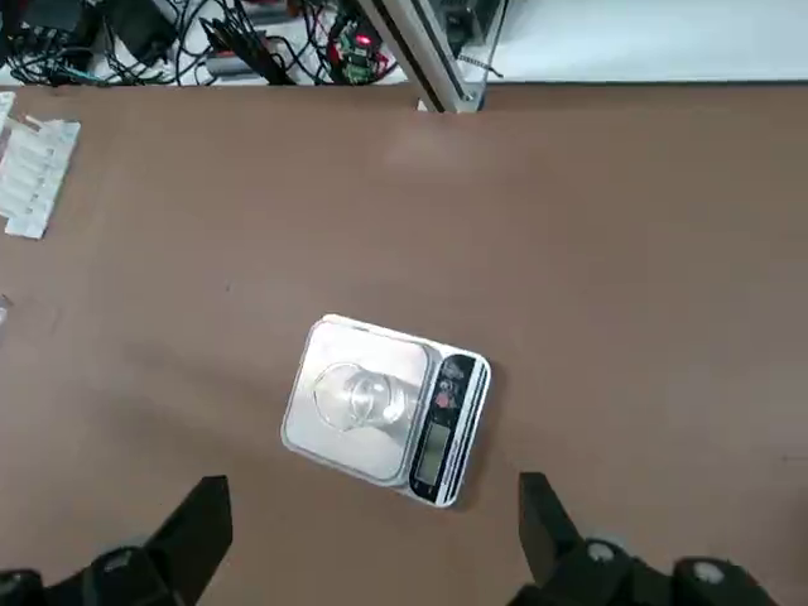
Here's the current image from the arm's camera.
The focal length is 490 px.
**Camera distance of the balance near (383,413) (inches)? Reply in plain English.**
The balance near (383,413) appears at a camera distance of 18.7 inches.

